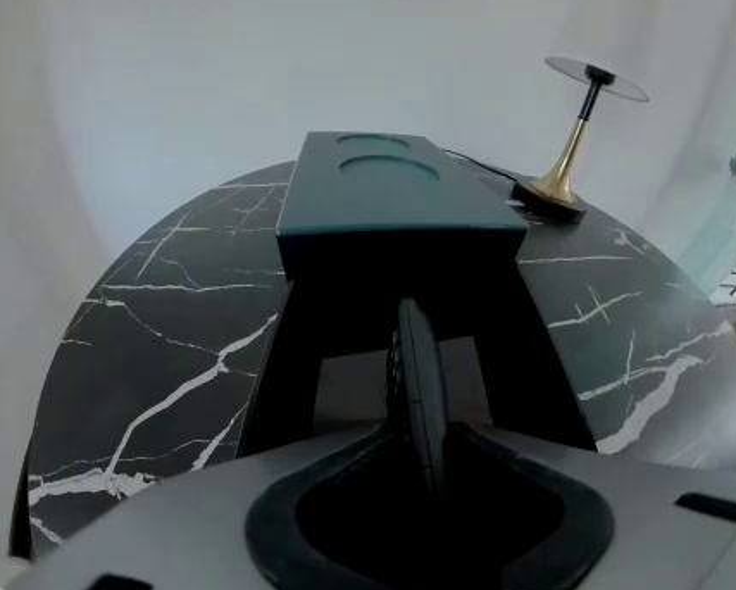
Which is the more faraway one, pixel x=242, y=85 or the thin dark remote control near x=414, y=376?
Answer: pixel x=242, y=85
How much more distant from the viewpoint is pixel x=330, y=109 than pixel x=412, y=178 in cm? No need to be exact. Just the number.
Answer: 25
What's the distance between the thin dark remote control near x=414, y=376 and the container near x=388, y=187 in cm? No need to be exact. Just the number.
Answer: 13
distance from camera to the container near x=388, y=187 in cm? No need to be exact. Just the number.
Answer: 17
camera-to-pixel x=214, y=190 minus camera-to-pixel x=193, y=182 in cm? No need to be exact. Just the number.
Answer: -20
